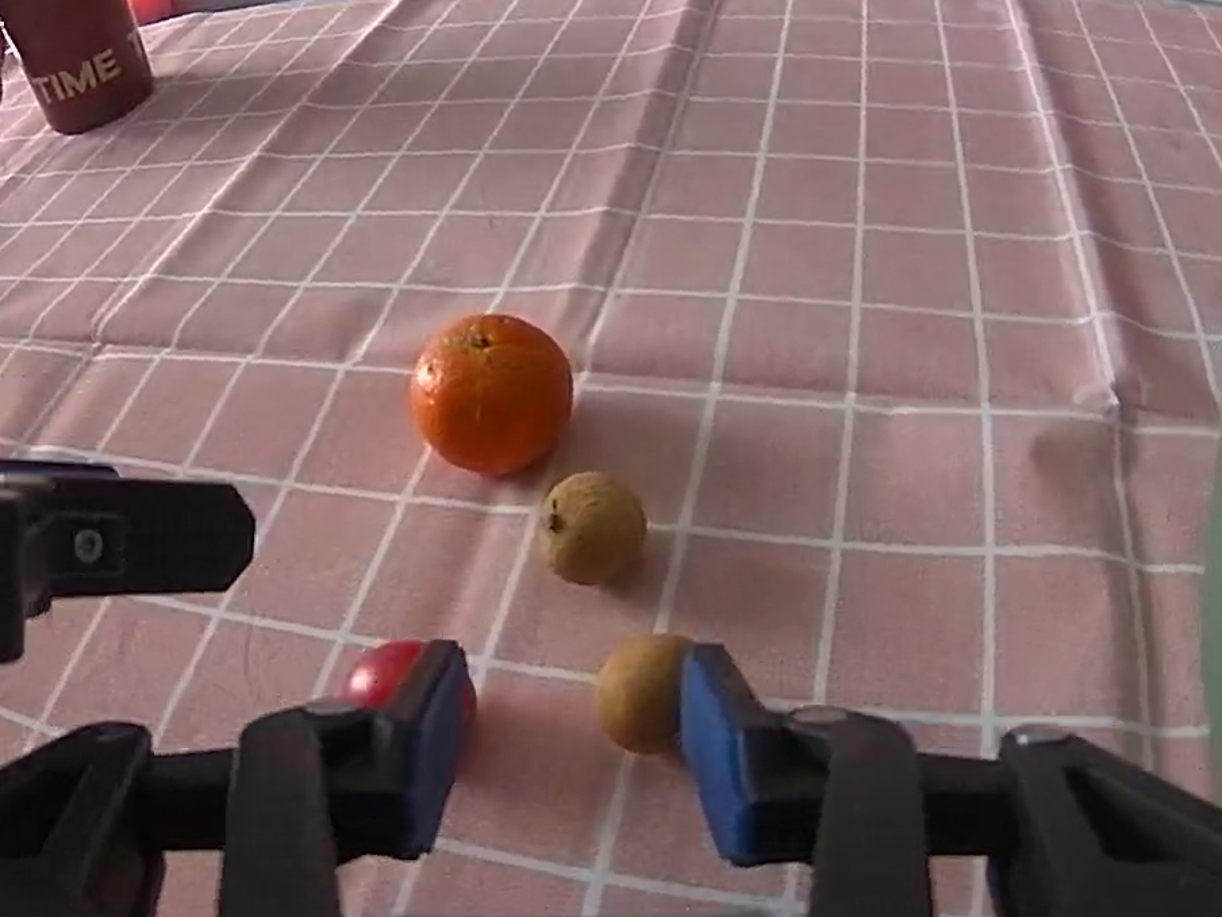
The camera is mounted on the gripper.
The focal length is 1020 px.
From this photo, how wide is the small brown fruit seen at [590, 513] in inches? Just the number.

0.9

